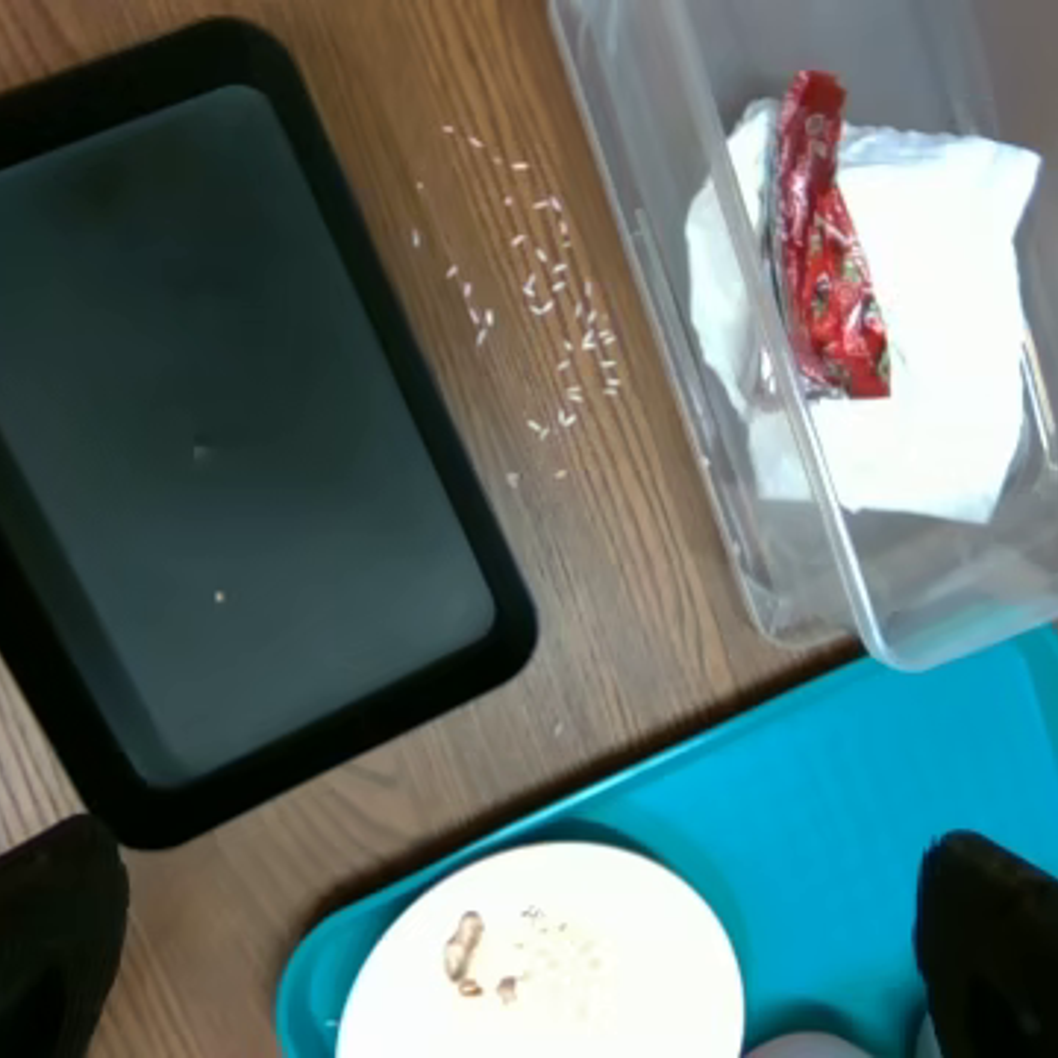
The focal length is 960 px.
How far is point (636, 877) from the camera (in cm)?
43.0
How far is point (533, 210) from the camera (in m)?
0.408
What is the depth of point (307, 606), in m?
0.402
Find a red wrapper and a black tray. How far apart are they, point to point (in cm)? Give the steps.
Red wrapper: at (833, 318), depth ≈ 40.1 cm
Black tray: at (83, 265), depth ≈ 36.9 cm
Difference across the image ≈ 30.1 cm
Depth difference = 40.1 - 36.9 = 3.2 cm
Total distance = √(difference across the image² + depth difference²) = √(30.1² + 3.2²) = 30.3 cm
